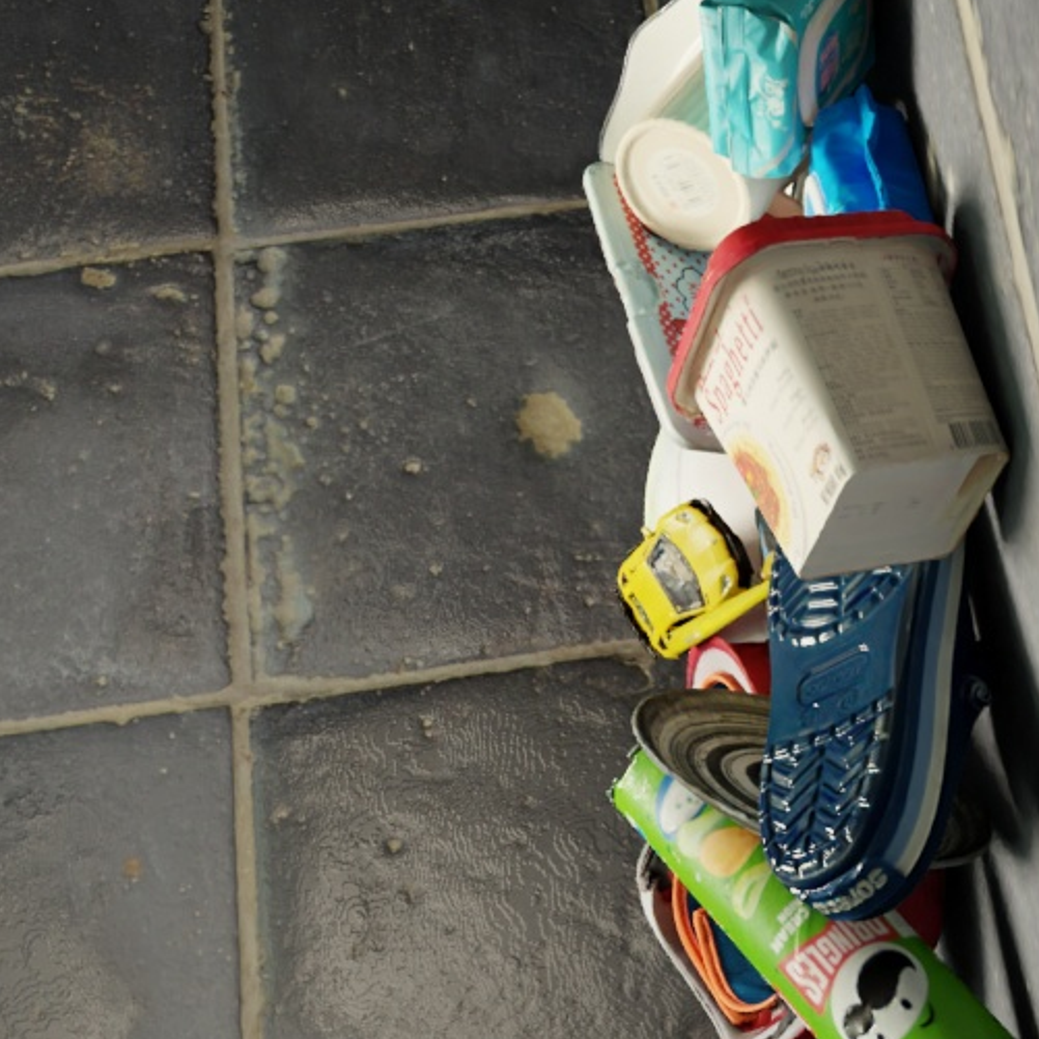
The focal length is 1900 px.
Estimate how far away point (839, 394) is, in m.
0.734
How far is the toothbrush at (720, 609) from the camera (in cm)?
100.2
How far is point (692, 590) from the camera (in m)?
1.086
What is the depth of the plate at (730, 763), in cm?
89.9
